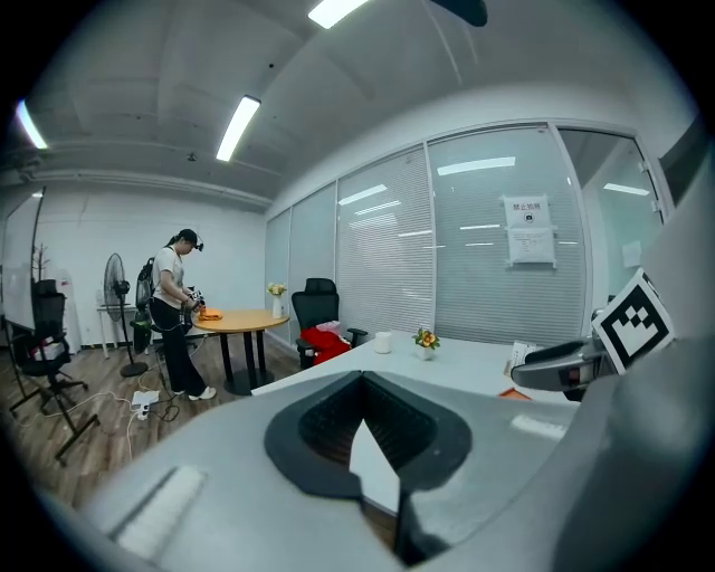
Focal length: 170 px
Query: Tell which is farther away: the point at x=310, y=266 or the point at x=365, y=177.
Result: the point at x=310, y=266
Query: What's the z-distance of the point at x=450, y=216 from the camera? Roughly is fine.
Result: 111 cm
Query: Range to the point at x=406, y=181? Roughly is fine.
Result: 130 cm
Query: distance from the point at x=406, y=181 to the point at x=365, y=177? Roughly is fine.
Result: 49 cm
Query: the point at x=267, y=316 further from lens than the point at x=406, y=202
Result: yes
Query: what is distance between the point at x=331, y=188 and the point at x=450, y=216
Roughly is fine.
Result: 147 cm
